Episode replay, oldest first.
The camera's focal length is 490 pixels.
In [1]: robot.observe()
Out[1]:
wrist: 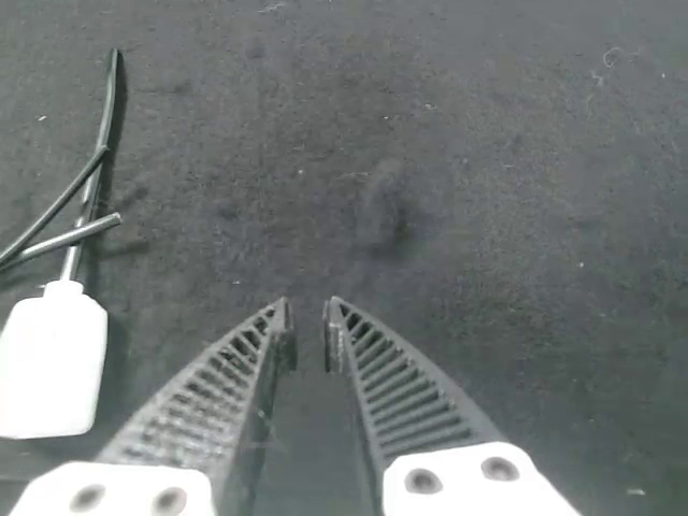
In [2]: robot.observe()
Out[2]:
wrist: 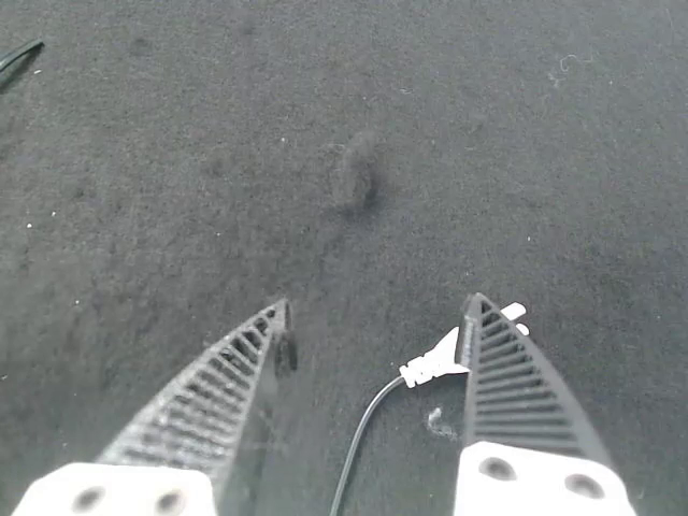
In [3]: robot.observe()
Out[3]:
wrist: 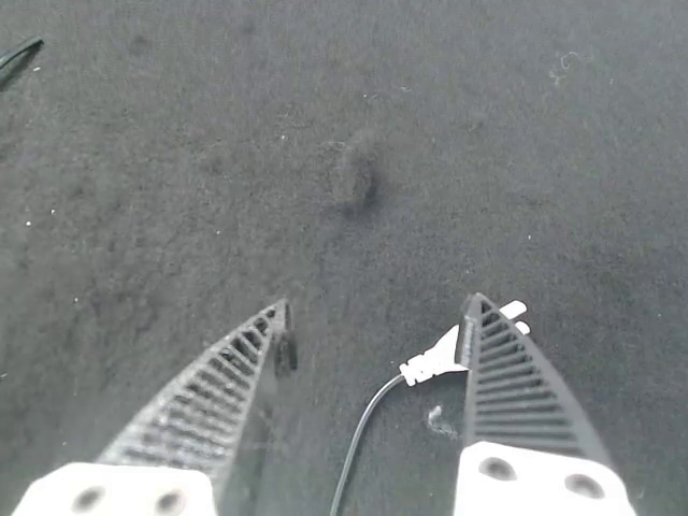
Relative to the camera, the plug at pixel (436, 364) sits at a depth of 0.190 m.
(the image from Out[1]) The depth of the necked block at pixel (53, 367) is 0.176 m.
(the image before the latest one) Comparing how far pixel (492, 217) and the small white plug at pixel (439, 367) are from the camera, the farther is pixel (492, 217).
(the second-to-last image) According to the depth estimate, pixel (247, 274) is 0.208 m from the camera.
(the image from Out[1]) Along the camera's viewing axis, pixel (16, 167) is 0.228 m out.
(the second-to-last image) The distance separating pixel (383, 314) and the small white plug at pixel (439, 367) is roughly 0.030 m.
